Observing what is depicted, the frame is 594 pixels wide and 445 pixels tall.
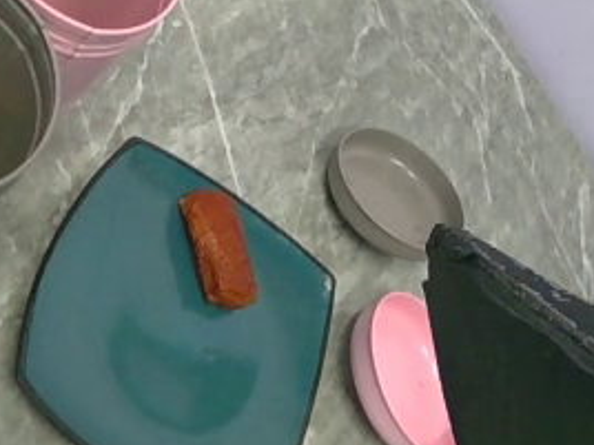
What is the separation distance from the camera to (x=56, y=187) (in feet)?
1.615

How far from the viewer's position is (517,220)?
0.783 meters

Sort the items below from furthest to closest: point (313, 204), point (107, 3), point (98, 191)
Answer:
point (313, 204) > point (98, 191) > point (107, 3)

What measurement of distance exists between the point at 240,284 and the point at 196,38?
19.1 centimetres

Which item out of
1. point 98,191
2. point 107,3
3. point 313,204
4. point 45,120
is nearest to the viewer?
point 45,120

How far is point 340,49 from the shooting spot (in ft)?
2.311

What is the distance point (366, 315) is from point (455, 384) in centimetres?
44.3

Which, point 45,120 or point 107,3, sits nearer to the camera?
point 45,120

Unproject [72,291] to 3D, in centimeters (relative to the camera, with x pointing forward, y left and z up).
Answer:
(45.9, 12.0, -3.6)

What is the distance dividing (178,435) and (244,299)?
0.088m

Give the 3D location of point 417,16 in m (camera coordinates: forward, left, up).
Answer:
(0.795, -0.110, 0.189)

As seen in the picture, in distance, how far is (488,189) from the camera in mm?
772

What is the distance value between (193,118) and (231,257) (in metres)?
0.112

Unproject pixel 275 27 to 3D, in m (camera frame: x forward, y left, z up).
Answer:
(0.663, 0.017, 0.151)

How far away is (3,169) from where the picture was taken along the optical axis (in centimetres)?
35.9

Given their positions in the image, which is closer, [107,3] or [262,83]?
[107,3]

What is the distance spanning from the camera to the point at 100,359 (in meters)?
0.459

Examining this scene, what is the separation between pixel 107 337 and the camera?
46.7 cm

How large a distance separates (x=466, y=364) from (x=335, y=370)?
461 millimetres

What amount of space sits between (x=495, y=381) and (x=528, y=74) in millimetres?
816

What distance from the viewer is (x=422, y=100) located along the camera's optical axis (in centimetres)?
75.3

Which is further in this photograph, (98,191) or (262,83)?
(262,83)

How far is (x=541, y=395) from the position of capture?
10.2 centimetres
